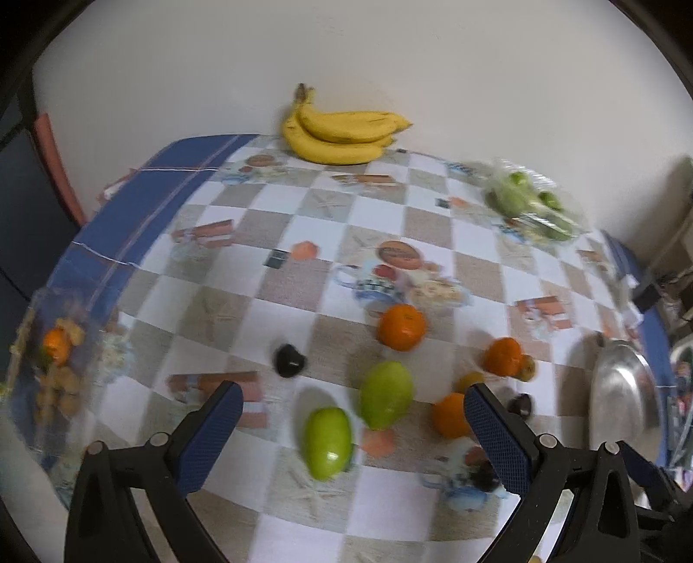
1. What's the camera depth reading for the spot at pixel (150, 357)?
0.206 m
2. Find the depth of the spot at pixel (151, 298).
0.240 m
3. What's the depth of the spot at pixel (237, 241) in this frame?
0.287 m
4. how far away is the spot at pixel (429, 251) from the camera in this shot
0.299 m
